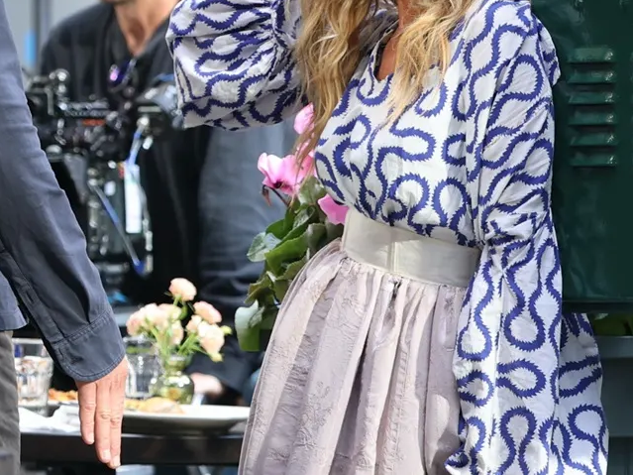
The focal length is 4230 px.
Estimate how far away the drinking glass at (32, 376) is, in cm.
901.6
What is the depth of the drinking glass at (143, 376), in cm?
893.7
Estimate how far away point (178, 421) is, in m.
8.531
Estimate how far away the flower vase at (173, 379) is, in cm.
891.4
